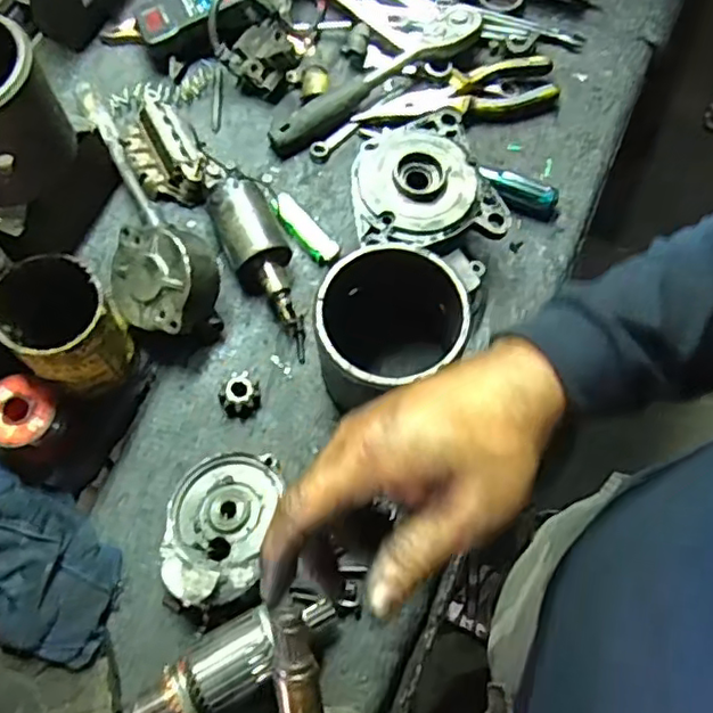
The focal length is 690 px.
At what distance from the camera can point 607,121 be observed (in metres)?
0.676

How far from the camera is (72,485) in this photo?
54.8 cm

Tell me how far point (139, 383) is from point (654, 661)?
0.442 meters

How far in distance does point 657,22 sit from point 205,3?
46.7 centimetres

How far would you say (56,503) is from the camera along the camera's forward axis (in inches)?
20.59

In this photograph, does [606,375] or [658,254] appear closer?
[606,375]

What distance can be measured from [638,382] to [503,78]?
1.499ft

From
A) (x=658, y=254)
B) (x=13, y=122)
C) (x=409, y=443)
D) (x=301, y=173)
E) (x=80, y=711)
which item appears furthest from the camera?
(x=301, y=173)

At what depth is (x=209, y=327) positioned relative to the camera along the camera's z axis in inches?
21.96

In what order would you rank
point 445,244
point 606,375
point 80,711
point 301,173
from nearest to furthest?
point 606,375, point 80,711, point 445,244, point 301,173

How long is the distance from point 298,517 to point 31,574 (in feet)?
0.928

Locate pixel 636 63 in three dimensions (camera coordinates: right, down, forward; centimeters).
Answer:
(28.5, -29.9, 70.5)

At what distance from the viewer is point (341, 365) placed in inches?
18.57

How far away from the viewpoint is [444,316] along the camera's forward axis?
21.91 inches

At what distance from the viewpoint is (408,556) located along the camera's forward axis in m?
0.296

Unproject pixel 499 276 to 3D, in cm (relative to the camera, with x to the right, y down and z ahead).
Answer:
(12.8, -7.2, 61.7)

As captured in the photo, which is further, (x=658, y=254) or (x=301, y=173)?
(x=301, y=173)

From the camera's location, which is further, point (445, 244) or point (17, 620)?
point (445, 244)

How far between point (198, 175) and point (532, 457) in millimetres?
424

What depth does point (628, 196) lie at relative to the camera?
1941mm

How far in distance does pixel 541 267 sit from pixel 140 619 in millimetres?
439

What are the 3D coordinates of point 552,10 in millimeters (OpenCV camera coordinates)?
(205, -360, 719)

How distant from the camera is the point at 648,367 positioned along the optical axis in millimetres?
324
